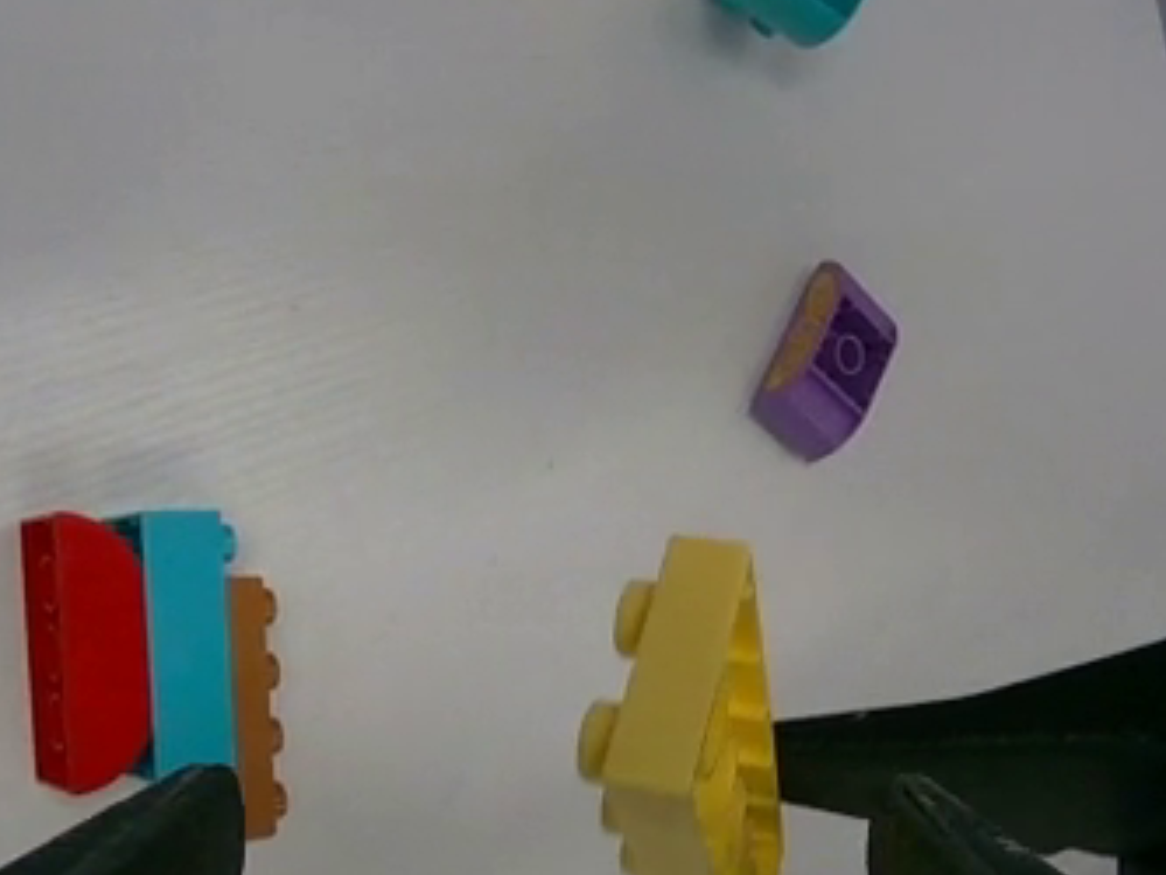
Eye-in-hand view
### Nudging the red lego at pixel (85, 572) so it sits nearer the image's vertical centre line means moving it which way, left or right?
Right.

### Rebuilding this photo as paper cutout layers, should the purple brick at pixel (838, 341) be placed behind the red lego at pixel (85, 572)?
Yes.

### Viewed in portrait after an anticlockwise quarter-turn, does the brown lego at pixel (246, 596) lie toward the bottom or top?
Bottom.

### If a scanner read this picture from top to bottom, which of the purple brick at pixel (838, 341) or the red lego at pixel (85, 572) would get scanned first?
The purple brick.

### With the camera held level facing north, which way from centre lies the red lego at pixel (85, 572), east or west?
West.

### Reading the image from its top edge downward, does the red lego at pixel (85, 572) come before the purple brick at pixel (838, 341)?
No.

